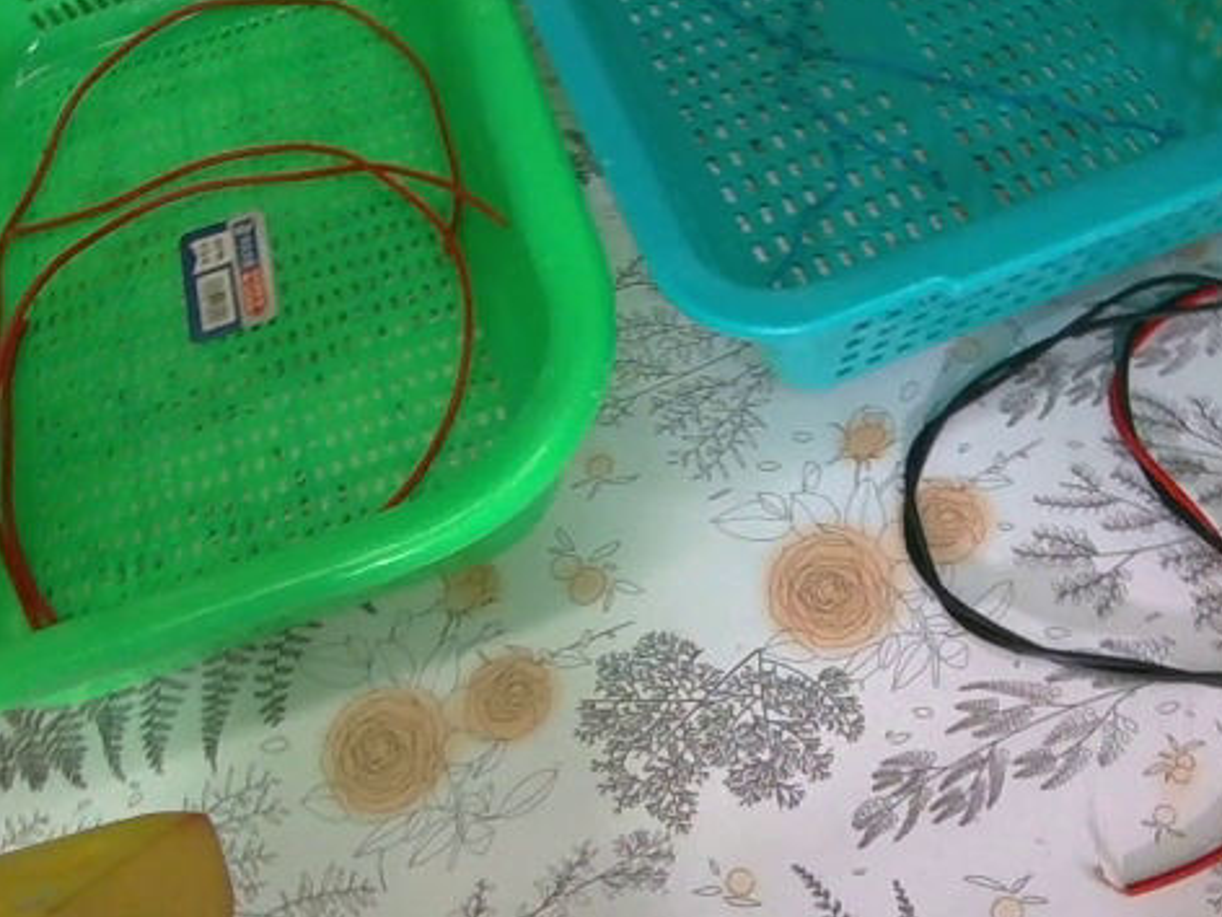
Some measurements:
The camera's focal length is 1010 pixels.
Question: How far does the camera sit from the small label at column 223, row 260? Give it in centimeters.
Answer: Somewhere near 39.2 cm.

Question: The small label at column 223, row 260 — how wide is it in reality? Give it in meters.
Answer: Just about 0.035 m.

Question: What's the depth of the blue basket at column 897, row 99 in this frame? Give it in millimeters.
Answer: It's about 393 mm away.

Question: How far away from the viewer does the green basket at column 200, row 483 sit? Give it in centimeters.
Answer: 35.5 cm, roughly.

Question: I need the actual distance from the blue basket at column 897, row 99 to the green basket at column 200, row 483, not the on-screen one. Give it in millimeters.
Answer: That's roughly 297 mm.

